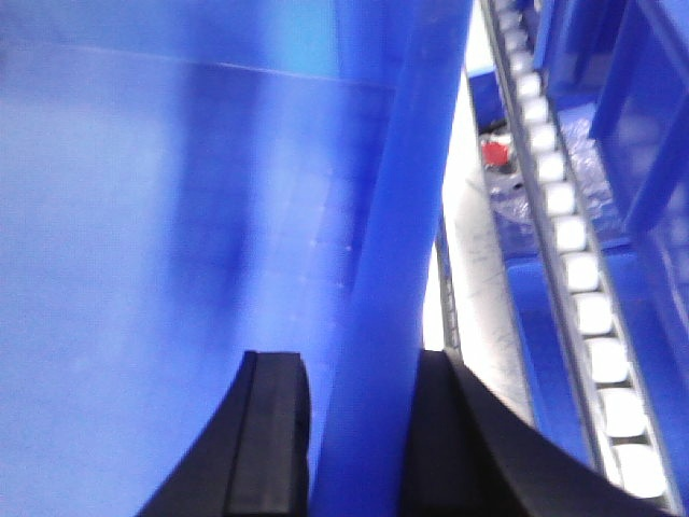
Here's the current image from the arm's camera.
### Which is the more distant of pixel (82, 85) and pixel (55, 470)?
Pixel (82, 85)

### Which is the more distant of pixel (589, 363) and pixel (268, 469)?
Pixel (589, 363)

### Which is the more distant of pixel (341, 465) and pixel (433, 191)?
Pixel (433, 191)

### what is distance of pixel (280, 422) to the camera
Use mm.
About 85 mm

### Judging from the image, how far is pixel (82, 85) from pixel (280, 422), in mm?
About 310 mm

